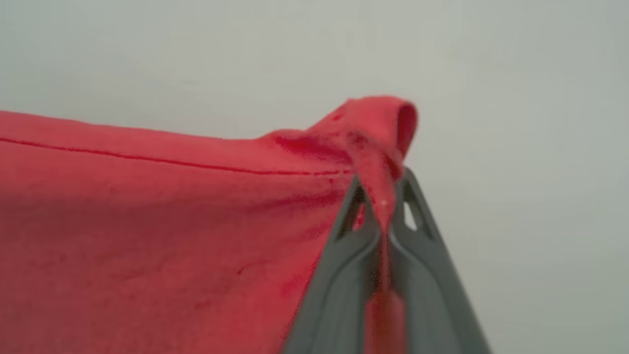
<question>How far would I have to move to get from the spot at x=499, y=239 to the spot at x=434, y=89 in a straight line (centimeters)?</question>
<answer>16.2 centimetres.</answer>
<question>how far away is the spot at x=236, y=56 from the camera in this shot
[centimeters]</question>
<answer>39.0 centimetres.</answer>
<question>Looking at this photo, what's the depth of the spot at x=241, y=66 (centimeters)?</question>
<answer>39.1 centimetres.</answer>
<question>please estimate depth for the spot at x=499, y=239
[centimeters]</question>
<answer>37.9 centimetres.</answer>
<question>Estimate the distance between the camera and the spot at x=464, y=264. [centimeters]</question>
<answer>39.6 centimetres.</answer>
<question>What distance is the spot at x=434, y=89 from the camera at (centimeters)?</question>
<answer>35.0 centimetres.</answer>
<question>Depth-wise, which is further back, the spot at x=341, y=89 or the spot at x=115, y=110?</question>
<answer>The spot at x=115, y=110.</answer>
